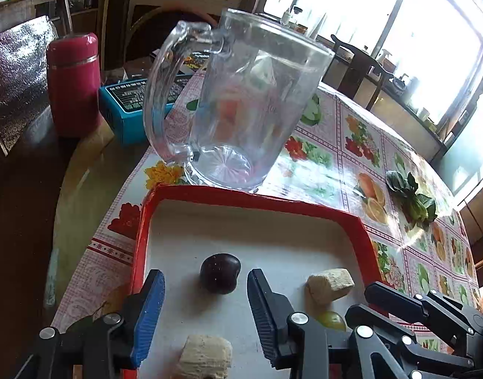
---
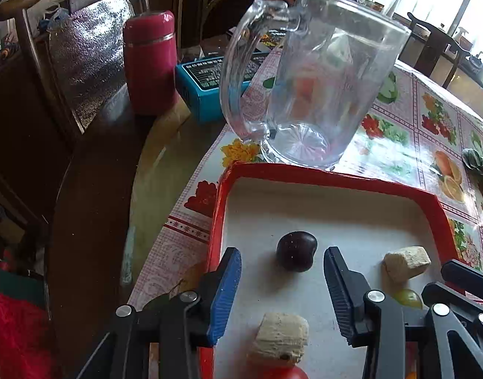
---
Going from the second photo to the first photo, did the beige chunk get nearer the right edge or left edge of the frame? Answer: left edge
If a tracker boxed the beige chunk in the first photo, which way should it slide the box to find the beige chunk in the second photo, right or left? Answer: right
